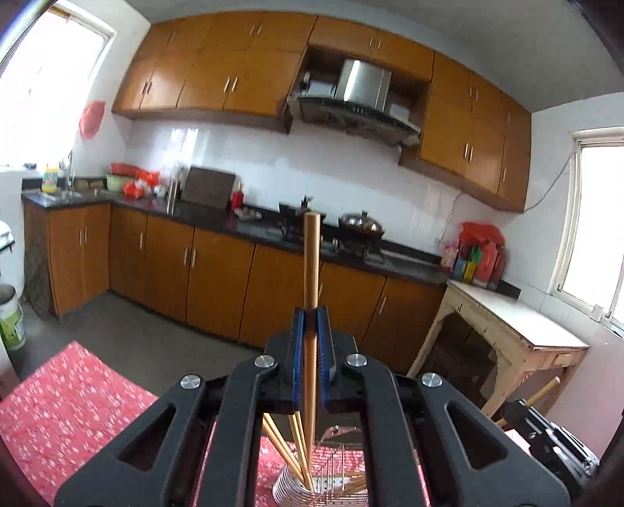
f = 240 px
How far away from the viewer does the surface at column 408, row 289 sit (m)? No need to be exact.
Roughly 1.32 m
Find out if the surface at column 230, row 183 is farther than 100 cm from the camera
Yes
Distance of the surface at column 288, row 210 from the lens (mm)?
Roughly 1429 mm
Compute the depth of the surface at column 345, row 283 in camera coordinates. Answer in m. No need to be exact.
Roughly 1.32 m
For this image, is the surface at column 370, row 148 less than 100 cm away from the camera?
No
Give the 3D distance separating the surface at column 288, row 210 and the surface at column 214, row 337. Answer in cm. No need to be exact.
Roughly 96 cm
